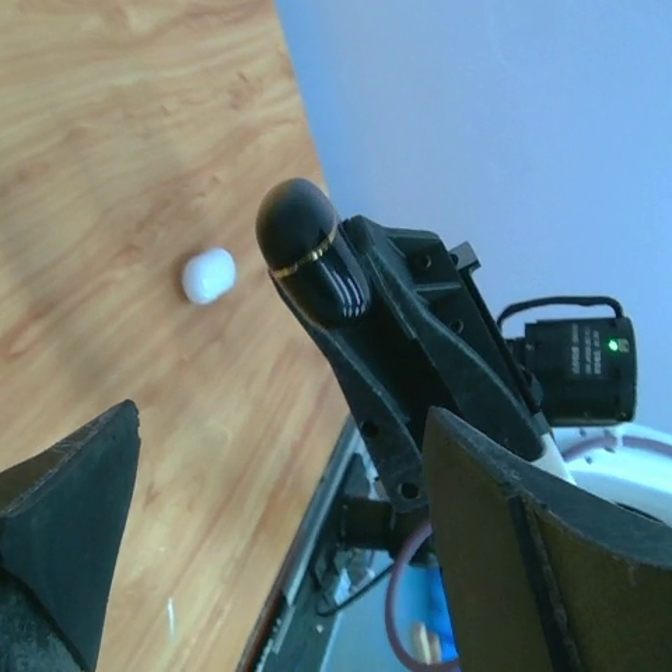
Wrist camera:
To line the gripper up with the black earbud at 317,273, it needs to move 1.0 centimeters to the right.
The black earbud at 317,273 appears at a camera distance of 17.1 centimeters.
